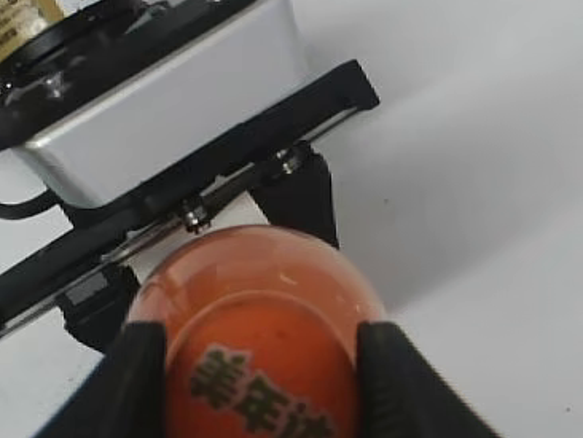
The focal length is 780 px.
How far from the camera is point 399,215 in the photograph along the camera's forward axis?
39.7 centimetres

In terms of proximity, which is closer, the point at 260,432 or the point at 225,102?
the point at 260,432

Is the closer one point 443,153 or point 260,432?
point 260,432

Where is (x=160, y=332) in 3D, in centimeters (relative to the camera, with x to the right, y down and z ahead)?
(-1.9, 1.7, 11.4)

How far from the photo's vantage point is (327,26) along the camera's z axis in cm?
39.8

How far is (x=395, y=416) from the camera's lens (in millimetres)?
92

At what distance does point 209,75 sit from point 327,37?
0.198 meters

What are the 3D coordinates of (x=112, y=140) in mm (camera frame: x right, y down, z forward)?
(-48, -21, 209)

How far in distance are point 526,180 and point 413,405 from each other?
12.90 inches

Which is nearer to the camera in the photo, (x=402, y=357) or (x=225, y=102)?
(x=402, y=357)

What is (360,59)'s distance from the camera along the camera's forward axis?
398 millimetres

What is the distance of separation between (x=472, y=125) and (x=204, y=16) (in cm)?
21.9

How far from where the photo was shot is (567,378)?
1.306 feet

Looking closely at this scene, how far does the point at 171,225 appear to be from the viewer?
30.1 cm

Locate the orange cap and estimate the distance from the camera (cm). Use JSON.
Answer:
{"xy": [260, 405], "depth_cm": 10.9}

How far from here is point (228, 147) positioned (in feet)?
0.958

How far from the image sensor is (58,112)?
0.207 m

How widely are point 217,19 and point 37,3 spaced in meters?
0.093
